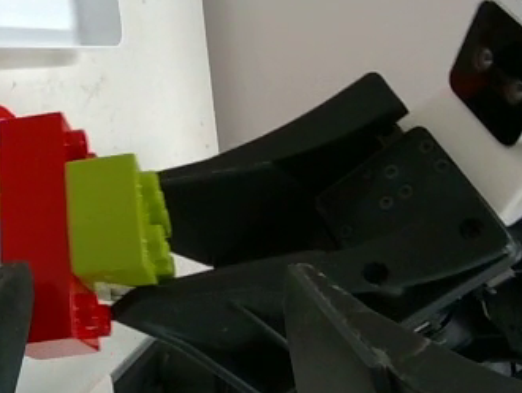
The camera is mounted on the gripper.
**Question:** how much do we shift the wrist sideways to center the fingers on the red lego at pixel (x=38, y=224)
I need it in centimetres. A rough figure will do.
**Answer:** left by 3 cm

**Question:** Am I, at my fingertips, closer than 5 cm to the held yellow-green lego at pixel (x=117, y=219)? (Y/N)
**Answer:** Y

**Question:** How far forward, along the gripper's axis, is the red lego at pixel (x=38, y=224) from the tips of the jaws, in centimetres? A rough figure will do.
**Answer:** 2 cm

